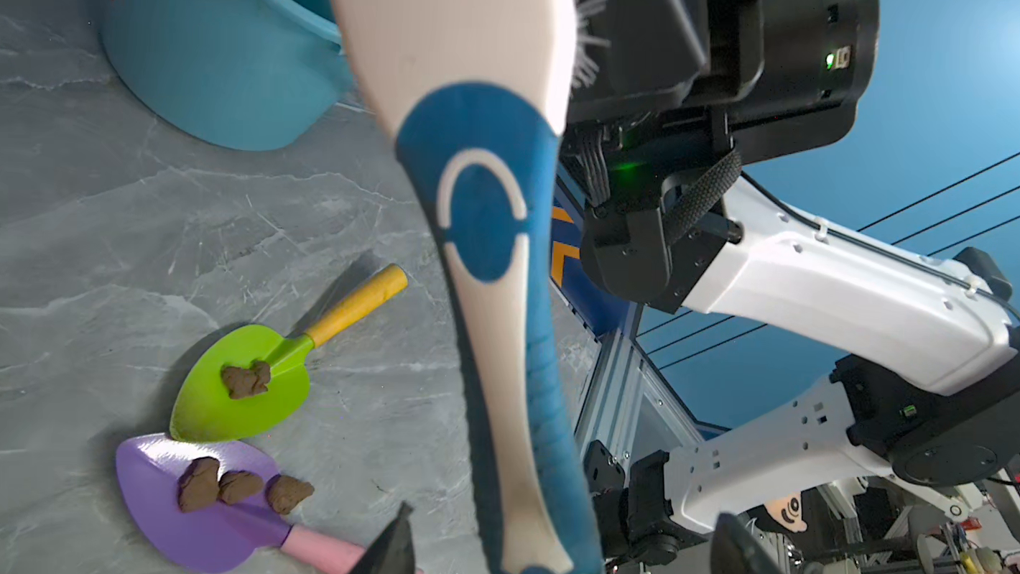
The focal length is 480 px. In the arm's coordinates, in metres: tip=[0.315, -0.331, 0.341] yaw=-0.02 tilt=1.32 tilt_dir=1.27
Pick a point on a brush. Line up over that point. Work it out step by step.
Brush: pixel (490, 202)
Where the gripper would land: (568, 541)
Gap right in the picture ≈ -0.050 m
Gap up in the picture ≈ 0.028 m
Picture right, in the arm's axes = (cos(yaw), sin(yaw)) = (cos(-0.02), sin(-0.02)) = (1.000, -0.020)
Picture up, in the arm's axes = (-sin(yaw), cos(yaw)) = (0.020, 1.000)
Move = gap right × picture right + gap up × picture up = -0.050 × (1.000, -0.020) + 0.028 × (0.020, 1.000) = (-0.049, 0.029) m
Goal = tip + move = (0.315, -0.331) + (-0.049, 0.029) = (0.266, -0.302) m
Distance to move = √((-0.049)² + 0.029²) = 0.057 m
Lined up before moving (within 0.02 m)? 0.057 ≥ 0.02, so no
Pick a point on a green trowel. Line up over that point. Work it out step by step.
Green trowel: pixel (222, 420)
Where the gripper would land: (568, 541)
Gap right in the picture ≈ -0.006 m
Gap up in the picture ≈ 0.122 m
Picture right, in the arm's axes = (cos(yaw), sin(yaw)) = (cos(-0.02), sin(-0.02)) = (1.000, -0.020)
Picture up, in the arm's axes = (-sin(yaw), cos(yaw)) = (0.020, 1.000)
Move = gap right × picture right + gap up × picture up = -0.006 × (1.000, -0.020) + 0.122 × (0.020, 1.000) = (-0.004, 0.122) m
Goal = tip + move = (0.315, -0.331) + (-0.004, 0.122) = (0.311, -0.209) m
Distance to move = √((-0.004)² + 0.122²) = 0.122 m
Lined up before moving (within 0.02 m)? 0.122 ≥ 0.02, so no
